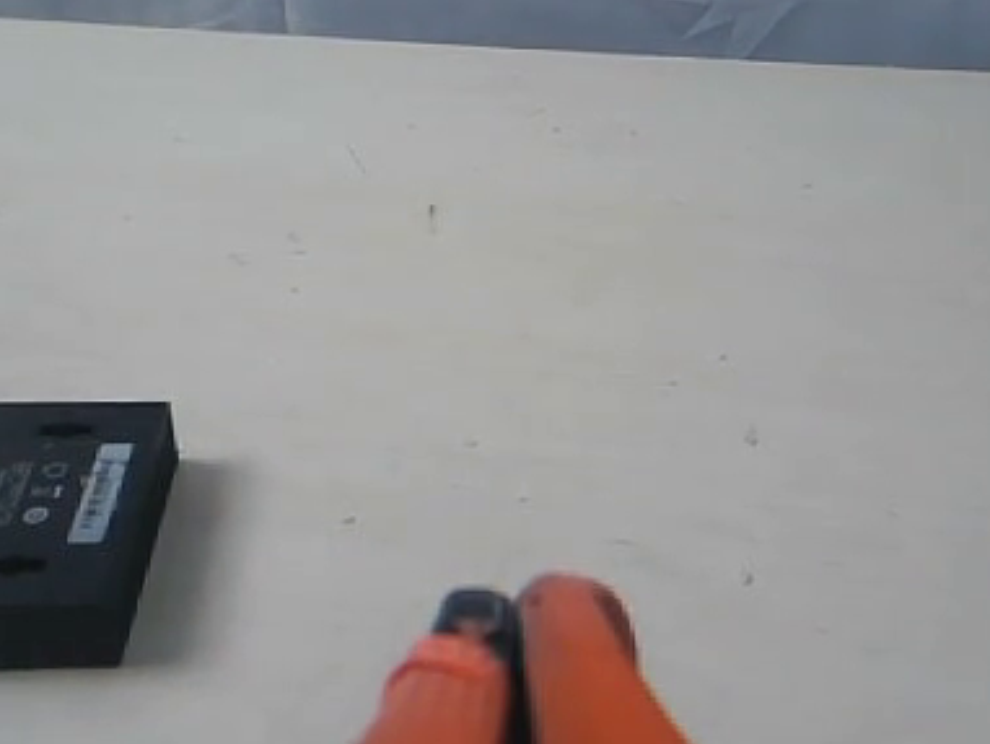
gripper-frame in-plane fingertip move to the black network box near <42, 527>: 12.4 centimetres left, 9.2 centimetres down
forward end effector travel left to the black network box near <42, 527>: 19.7 centimetres
